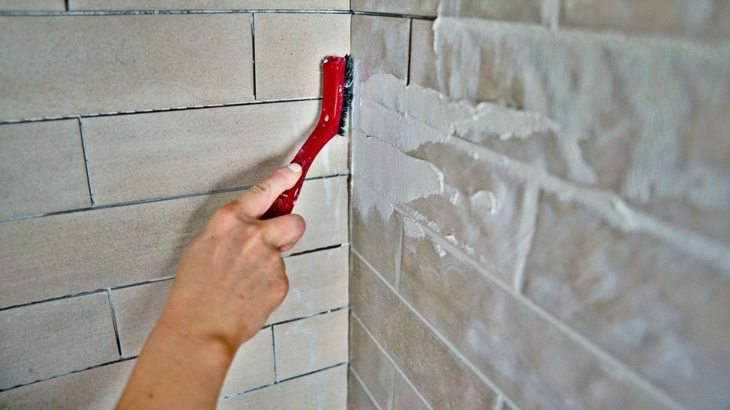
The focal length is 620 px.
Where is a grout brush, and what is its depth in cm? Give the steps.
Position in the image: (324, 126)
Opposite edges: (279, 215), (351, 57)
Apparent span = √((351 - 279)² + (215 - 57)²) = 174 px
Actual span ≈ 14.0 cm
Distance = focal length × actual span / apparent span = 620 × 14.0 / 174 = 49.9 cm
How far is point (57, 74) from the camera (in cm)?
42.0
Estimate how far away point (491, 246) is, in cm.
37.4
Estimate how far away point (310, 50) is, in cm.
49.4
